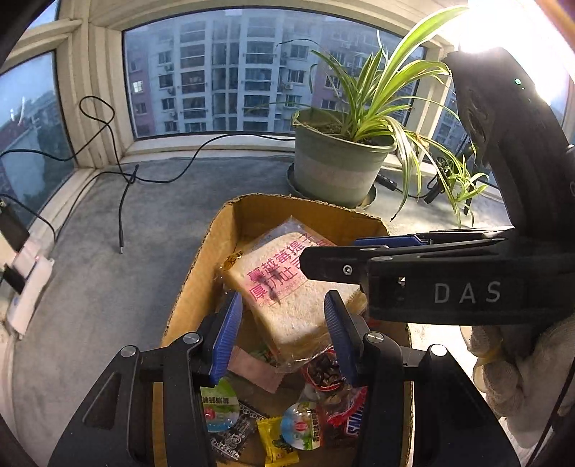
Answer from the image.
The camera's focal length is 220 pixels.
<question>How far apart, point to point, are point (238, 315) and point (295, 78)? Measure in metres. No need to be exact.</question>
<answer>About 0.43 m.</answer>
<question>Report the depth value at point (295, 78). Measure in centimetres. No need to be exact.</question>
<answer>Its depth is about 35 cm.</answer>
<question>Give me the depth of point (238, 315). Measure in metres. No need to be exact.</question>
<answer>Approximately 0.11 m.</answer>
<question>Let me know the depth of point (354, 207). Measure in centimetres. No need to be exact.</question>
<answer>It's roughly 32 cm from the lens.</answer>
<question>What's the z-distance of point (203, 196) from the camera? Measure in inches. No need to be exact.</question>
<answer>Its depth is about 13 in.</answer>
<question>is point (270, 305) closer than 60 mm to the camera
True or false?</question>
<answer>False</answer>
